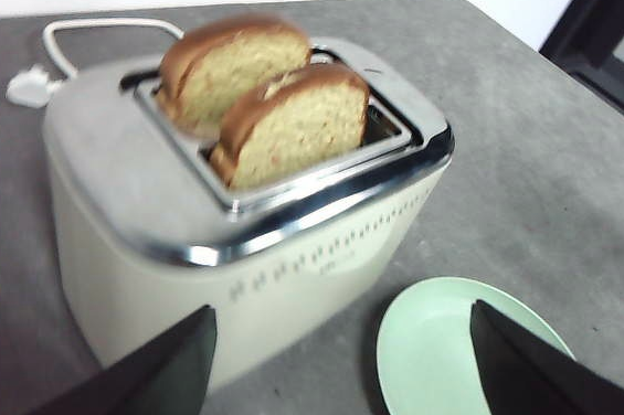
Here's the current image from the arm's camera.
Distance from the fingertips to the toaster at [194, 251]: 129 millimeters.
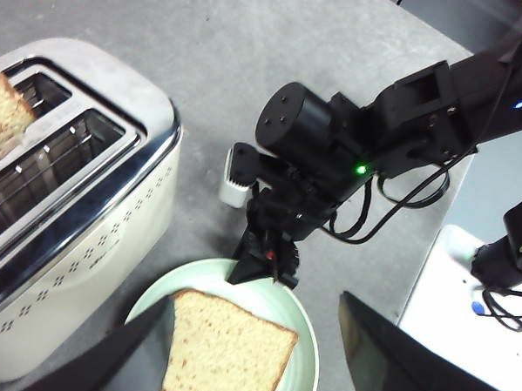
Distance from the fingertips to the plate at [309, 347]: 341 millimeters.
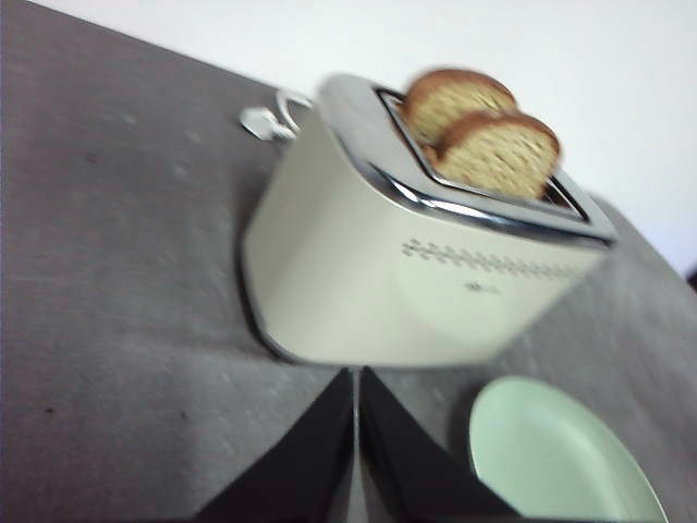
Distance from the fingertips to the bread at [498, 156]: 252 millimeters.
